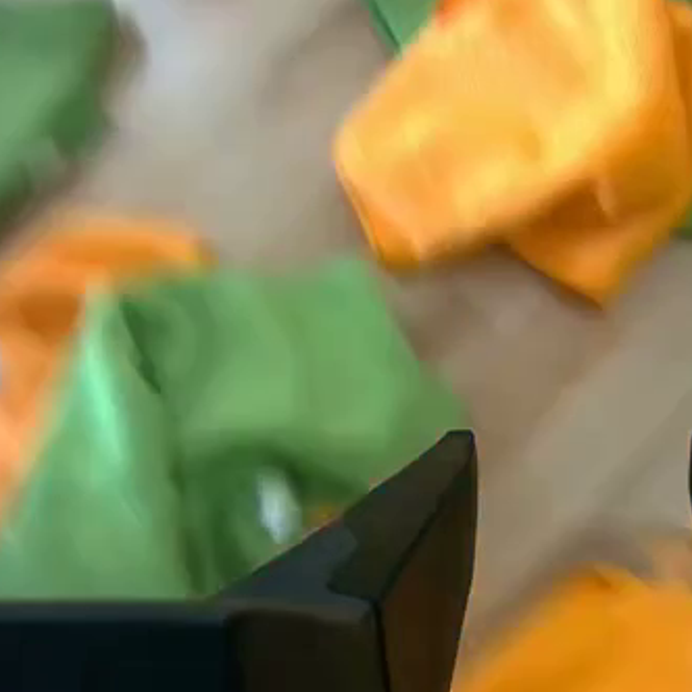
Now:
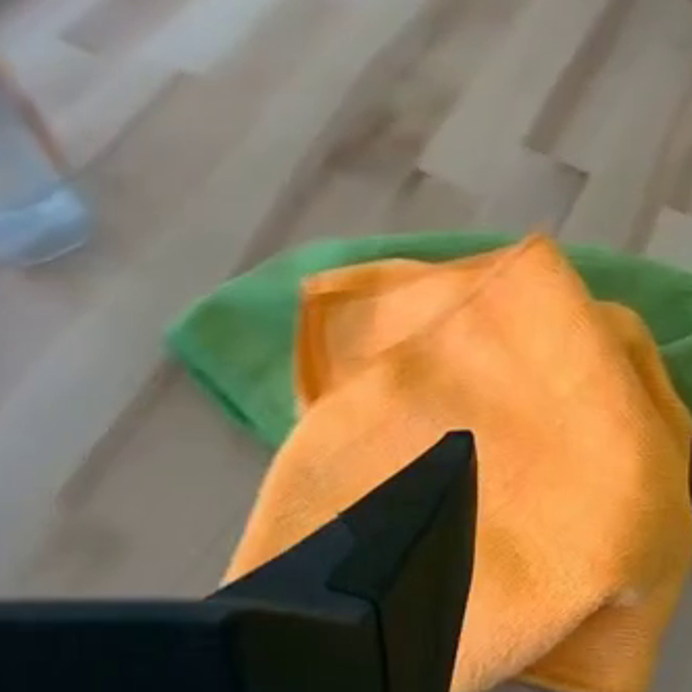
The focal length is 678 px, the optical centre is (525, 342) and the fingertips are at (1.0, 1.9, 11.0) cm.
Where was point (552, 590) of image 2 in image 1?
[551, 167]
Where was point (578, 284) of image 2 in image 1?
out of view
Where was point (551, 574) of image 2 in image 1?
[552, 152]
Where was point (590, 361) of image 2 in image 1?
[636, 23]
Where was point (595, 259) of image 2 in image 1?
out of view
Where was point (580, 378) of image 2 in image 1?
[625, 32]
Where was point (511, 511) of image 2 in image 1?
[543, 113]
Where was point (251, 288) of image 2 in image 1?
out of view
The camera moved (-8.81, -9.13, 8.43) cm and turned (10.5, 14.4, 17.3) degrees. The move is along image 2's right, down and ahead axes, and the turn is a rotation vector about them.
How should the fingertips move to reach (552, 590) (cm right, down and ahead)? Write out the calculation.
In image 1: (551, 167)
Lens distortion: small
With the camera's turn undone = (551, 167) rotated by (-10.5, -14.4, -17.3) degrees = (347, 316)
Parallax in y = 316 − 590 = -274 px
Pixels from centre = 316 − 342 = -26 px
Depth = (focal length × move down − pixels from centre × move ahead) ÷ parallax = (678 × (-9.13) − (-26) × 8.43) ÷ (-274) = (-6190.14 − (-219.18)) ÷ (-274) = -5970.96 ÷ (-274) = 21.8 cm
Right of the camera = (x − centre x) × depth ÷ focal length = (552 − 525) × 21.8 ÷ 678 = 0.9 cm
Down from the camera = (y − centre y) × depth ÷ focal length = (590 − 342) × 21.8 ÷ 678 = 8.0 cm
Offset = (right, down, depth) − fingertips = (0.9, 8.0, 21.8) − (1.0, 1.9, 11.0) = (-0.1, 6.1, 10.8) cm
If I closed now, would that point be between the fingertips? no
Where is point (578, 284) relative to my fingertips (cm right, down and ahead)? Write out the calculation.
In image 1: out of view, so can't triangulate
Estimated depth ≈ 25.3 cm
Right of the camera = (x − centre x) × depth ÷ focal length = (578 − 525) × 25.3 ÷ 678 = 2.0 cm
Down from the camera = (y − centre y) × depth ÷ focal length = (284 − 342) × 25.3 ÷ 678 = -2.2 cm
Offset = (right, down, depth) − fingertips = (2.0, -2.2, 25.3) − (1.0, 1.9, 11.0) = (1.0, -4.1, 14.3) cm
If I closed now, would that point be between the fingertips? no
